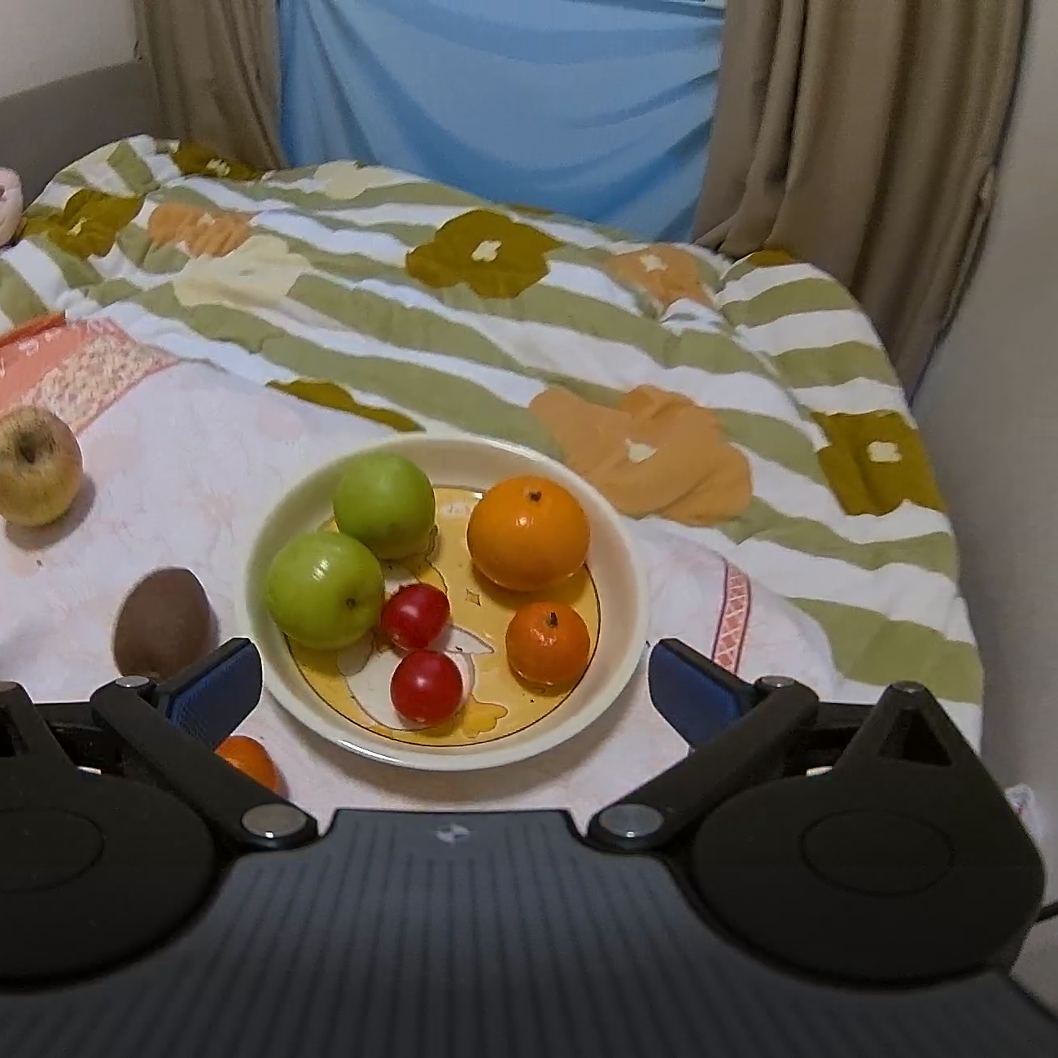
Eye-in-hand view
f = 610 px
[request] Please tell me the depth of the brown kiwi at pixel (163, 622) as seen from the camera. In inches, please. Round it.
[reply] 10 inches
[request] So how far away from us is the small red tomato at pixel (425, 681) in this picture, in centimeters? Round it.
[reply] 25 centimeters
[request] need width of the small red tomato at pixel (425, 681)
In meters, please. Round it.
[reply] 0.03 meters
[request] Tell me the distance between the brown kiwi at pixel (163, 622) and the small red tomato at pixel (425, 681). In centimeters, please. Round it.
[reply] 12 centimeters
